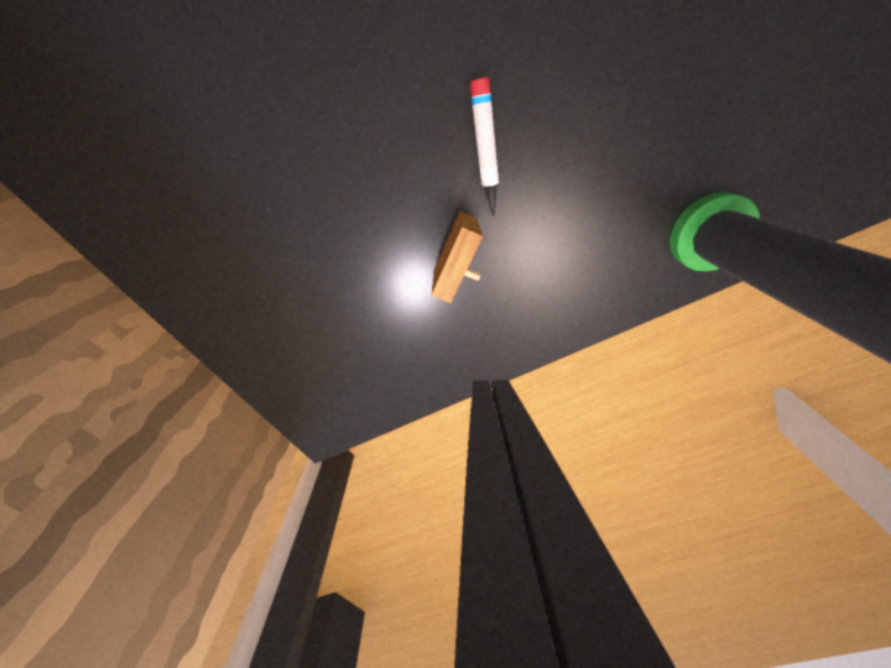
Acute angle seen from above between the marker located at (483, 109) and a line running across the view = 80°
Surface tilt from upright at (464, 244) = 89°
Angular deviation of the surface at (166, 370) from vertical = 0°
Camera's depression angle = 59°
